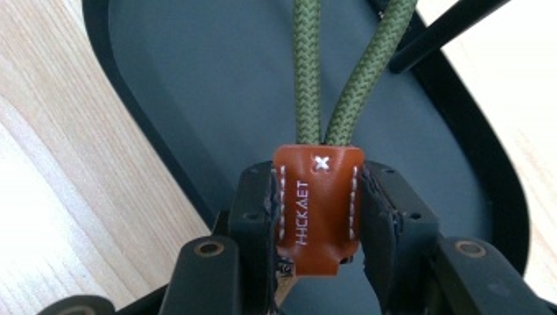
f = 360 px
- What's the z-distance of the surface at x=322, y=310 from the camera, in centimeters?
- Approximately 20.8 centimeters
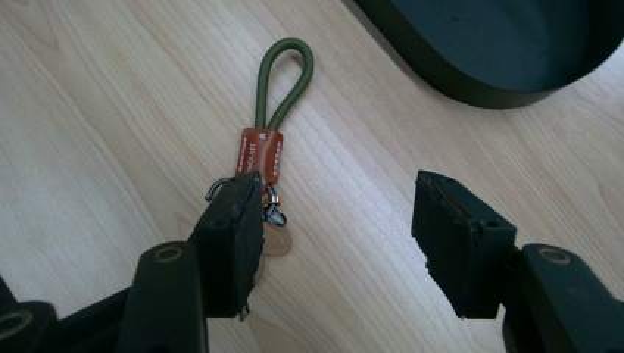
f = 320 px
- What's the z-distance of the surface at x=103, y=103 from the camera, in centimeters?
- Approximately 20.6 centimeters
